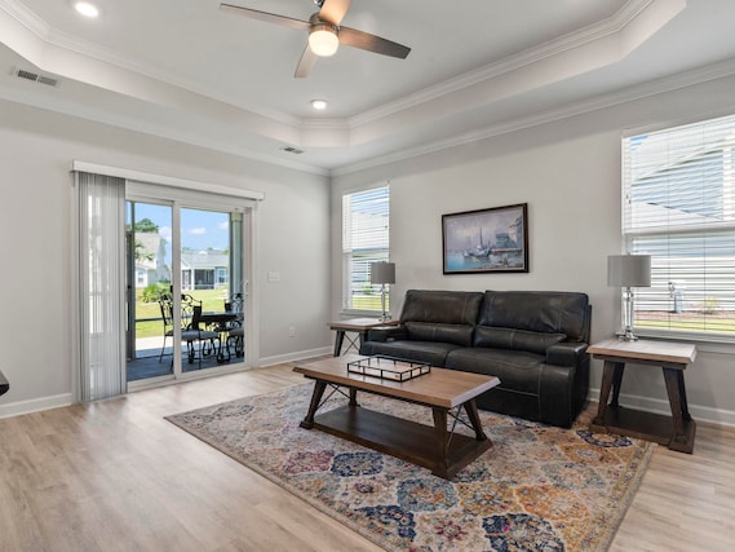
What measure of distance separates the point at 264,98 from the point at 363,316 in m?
3.04

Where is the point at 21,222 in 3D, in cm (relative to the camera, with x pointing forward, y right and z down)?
(360, -301, -46)

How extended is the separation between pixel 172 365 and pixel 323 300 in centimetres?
221

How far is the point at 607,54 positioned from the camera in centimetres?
318

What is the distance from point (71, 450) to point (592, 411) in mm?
4009

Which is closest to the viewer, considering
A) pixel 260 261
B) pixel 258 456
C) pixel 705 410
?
pixel 258 456

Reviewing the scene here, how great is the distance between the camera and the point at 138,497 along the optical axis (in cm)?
224

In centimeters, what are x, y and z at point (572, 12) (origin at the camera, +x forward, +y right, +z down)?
(298, 150, -192)

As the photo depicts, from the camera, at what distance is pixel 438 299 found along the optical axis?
467 cm

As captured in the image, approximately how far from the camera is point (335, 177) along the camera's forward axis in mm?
6205

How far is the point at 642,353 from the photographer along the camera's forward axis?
9.47ft

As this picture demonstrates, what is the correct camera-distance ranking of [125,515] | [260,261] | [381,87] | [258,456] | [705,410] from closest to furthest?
1. [125,515]
2. [258,456]
3. [705,410]
4. [381,87]
5. [260,261]

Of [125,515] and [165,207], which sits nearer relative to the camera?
[125,515]

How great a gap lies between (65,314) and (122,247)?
786 mm

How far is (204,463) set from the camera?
2639 mm

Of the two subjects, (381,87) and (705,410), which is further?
(381,87)

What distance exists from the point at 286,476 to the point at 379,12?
3202 mm

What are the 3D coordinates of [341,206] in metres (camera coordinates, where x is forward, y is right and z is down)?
(6.09, -0.38, -1.04)

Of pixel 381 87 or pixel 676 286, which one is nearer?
pixel 676 286

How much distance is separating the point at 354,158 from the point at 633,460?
451 cm

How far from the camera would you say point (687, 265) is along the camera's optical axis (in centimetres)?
336

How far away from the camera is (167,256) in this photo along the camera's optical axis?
468cm

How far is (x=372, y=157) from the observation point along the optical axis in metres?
5.54
